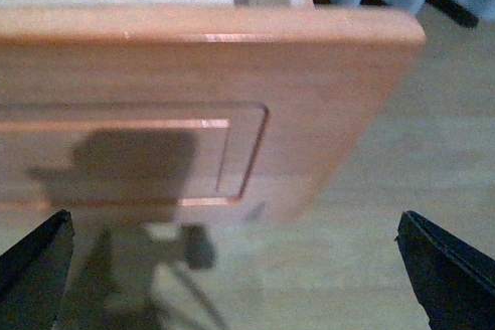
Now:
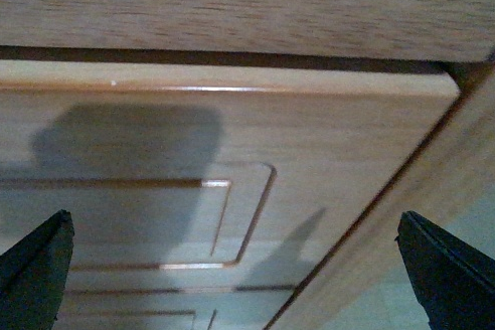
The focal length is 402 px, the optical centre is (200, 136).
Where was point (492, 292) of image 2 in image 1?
on the gripper
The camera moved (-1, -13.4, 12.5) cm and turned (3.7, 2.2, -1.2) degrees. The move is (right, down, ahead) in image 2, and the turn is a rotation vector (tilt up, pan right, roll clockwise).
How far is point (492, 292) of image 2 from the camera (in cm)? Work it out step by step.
Same point in image 1: it moves with the camera, so can't triangulate
Depth by eye: about 7.3 cm
